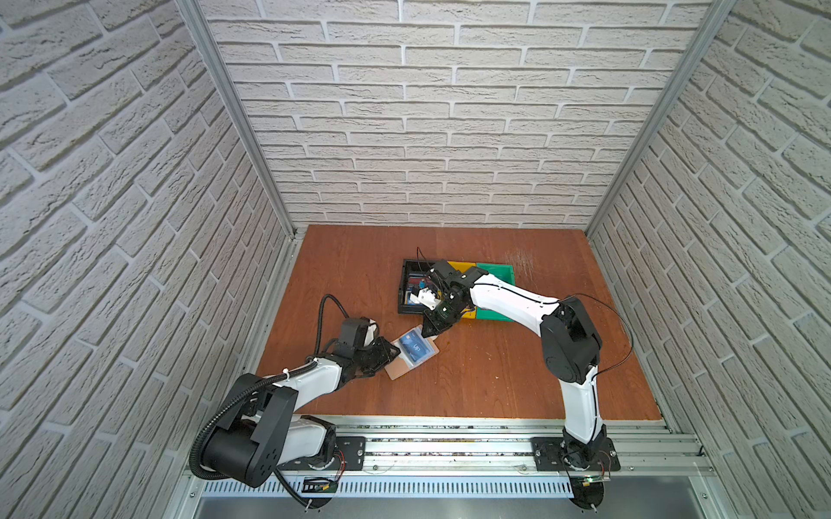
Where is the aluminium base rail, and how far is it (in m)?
(393, 450), 0.770 m
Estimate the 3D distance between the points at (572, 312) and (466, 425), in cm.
44.8
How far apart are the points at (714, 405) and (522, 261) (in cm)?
63.3
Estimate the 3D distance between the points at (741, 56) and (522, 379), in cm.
90.5
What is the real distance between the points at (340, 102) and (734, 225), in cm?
102.2
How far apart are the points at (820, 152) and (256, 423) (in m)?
1.036
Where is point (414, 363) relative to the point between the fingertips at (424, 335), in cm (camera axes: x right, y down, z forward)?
-2.8, 8.4, 1.1
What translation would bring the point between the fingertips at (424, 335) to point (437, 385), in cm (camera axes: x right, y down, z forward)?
3.6, 13.3, -1.7
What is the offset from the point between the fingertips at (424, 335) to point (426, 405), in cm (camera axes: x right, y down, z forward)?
0.6, 17.4, -5.1
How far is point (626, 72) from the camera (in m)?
0.844
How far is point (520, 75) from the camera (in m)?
0.848
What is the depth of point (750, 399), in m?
0.655
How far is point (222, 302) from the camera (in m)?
0.852
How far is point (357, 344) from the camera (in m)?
0.737
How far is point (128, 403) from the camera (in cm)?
58.1
